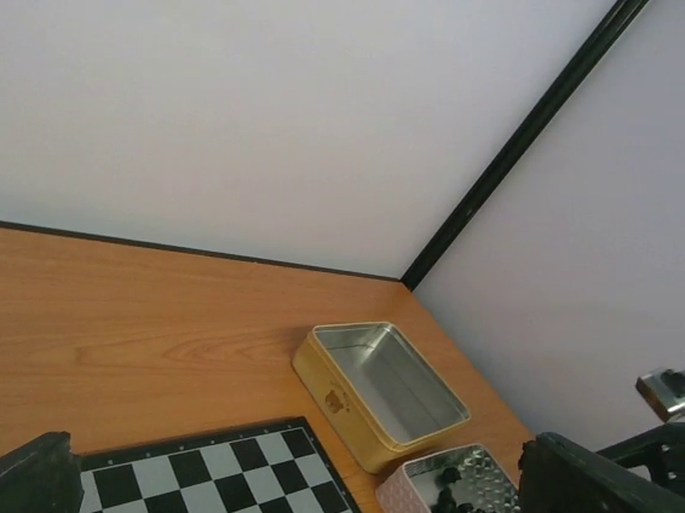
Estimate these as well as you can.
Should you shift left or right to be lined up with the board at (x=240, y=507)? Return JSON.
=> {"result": "left"}
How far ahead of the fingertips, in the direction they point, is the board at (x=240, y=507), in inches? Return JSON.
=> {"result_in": 8.4}
